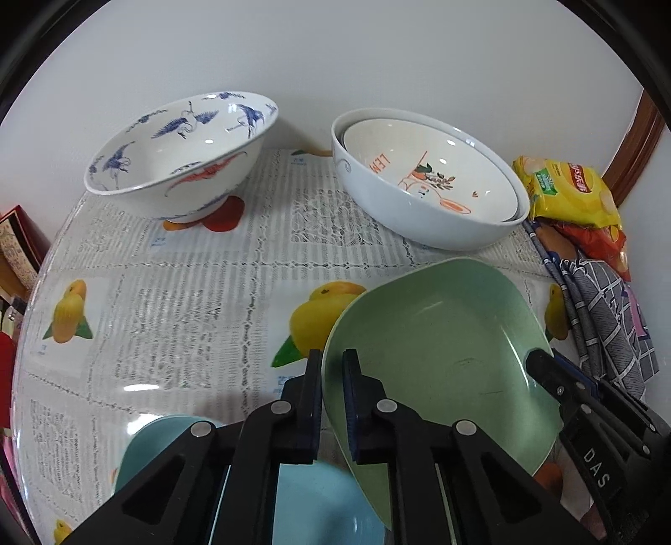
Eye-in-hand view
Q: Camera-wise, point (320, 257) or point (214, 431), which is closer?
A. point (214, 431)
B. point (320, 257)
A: A
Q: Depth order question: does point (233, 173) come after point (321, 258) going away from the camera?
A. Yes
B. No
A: B
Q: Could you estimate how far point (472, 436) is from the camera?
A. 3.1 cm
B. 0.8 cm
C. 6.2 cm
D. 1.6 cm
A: C
